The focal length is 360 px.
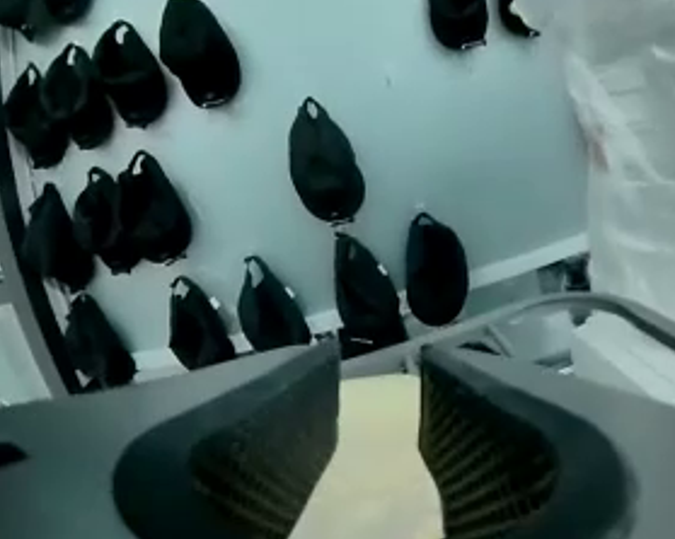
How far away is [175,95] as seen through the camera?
75.6 cm

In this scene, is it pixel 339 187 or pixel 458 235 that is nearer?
pixel 339 187

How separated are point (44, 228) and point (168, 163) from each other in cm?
36.9

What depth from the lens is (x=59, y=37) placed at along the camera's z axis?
717mm

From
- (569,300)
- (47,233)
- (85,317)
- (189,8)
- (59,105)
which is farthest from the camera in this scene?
(85,317)

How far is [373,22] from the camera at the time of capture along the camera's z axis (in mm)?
676

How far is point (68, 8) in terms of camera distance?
0.665m

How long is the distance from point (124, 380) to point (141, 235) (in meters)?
0.461

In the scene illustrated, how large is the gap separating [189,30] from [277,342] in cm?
69.5

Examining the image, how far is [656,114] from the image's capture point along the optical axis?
23.8 centimetres

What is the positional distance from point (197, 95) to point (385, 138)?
0.436 metres

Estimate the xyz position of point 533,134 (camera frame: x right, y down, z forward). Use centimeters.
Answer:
(45.8, -29.9, 73.4)

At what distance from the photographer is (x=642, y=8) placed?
19.7 centimetres

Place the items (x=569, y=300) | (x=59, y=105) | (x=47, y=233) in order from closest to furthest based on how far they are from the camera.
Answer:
(x=569, y=300) < (x=59, y=105) < (x=47, y=233)

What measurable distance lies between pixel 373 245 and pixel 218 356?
1.503ft

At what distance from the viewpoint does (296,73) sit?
725 millimetres

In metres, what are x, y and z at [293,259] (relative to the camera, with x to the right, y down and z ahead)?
(-0.102, -0.021, 0.862)

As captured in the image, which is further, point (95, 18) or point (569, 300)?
point (95, 18)

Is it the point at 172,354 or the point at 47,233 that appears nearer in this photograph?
the point at 47,233

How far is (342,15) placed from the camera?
67.5 cm

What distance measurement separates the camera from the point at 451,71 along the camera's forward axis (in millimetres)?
700

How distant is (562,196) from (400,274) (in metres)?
0.441

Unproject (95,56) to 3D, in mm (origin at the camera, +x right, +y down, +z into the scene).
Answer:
(-563, -438, 657)
